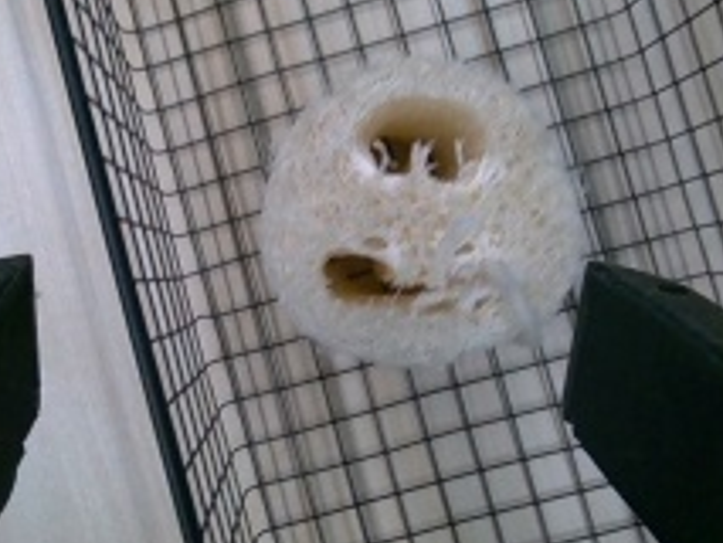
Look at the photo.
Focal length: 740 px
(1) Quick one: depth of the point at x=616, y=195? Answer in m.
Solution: roughly 0.233 metres
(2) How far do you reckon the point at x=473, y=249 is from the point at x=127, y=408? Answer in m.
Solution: roughly 0.127 metres
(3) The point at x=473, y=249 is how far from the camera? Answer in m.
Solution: roughly 0.145 metres
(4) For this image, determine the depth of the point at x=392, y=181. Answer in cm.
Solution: roughly 14.8 centimetres
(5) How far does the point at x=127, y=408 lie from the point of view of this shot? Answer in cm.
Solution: roughly 21.9 centimetres
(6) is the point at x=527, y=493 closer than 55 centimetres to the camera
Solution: yes
